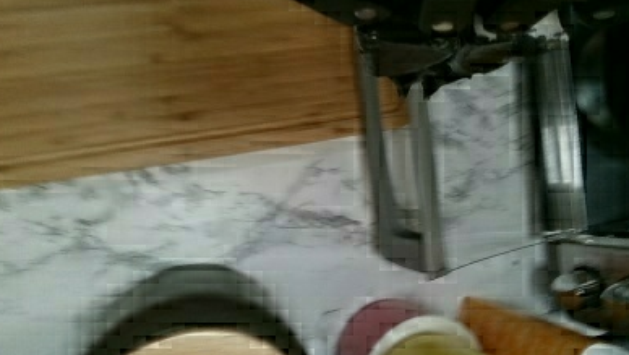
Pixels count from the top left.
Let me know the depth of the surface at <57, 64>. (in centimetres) 40.0 centimetres
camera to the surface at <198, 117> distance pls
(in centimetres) 42.3 centimetres
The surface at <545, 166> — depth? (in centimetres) 49.5 centimetres
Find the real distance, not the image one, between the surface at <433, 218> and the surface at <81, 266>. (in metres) 0.287 metres
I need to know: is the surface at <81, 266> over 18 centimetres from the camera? yep
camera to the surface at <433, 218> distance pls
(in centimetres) 40.4 centimetres
